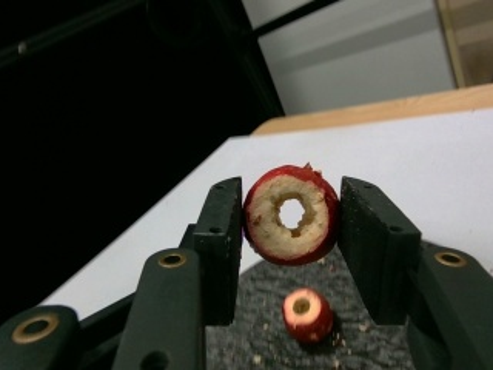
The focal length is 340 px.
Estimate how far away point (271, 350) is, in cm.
20.6
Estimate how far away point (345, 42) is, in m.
1.45
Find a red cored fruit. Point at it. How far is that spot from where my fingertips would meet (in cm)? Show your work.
Where the fingertips would meet: pixel (290, 204), depth: about 11.2 cm
Red cored fruit: pixel (307, 307), depth: about 20.0 cm
Ahead = object depth - fingertip depth = 20.0 - 11.2 = 8.8 cm
Right of the fingertips: about 1.7 cm
Down from the fingertips: about 6.7 cm
Distance = sqrt(ahead^2 + right^2 + down^2) = sqrt(8.8^2 + 1.7^2 + 6.7^2) = 11.2 cm
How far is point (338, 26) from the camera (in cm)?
143.0
